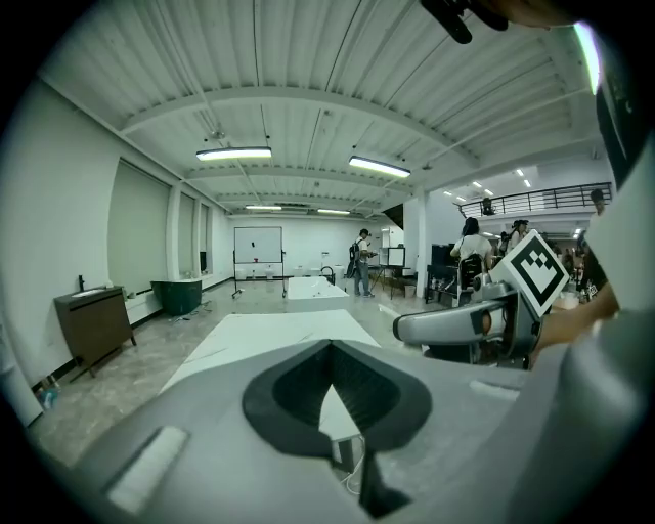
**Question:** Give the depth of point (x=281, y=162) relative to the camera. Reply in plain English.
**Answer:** Point (x=281, y=162) has a depth from the camera of 108.9in.

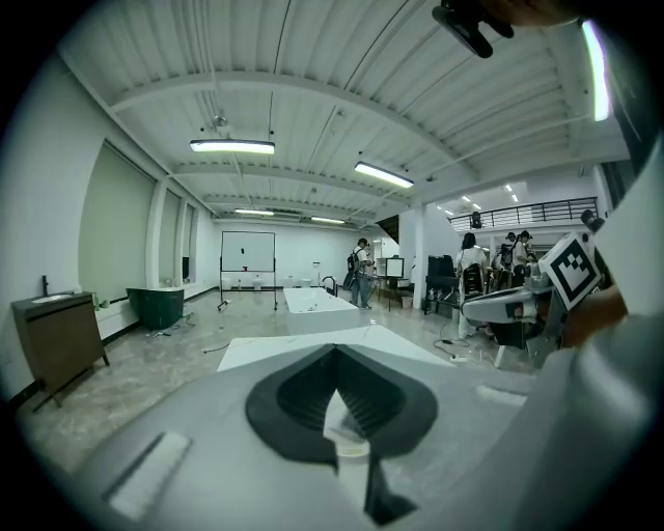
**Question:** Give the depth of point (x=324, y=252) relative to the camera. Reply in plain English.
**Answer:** Point (x=324, y=252) has a depth from the camera of 200.2in.

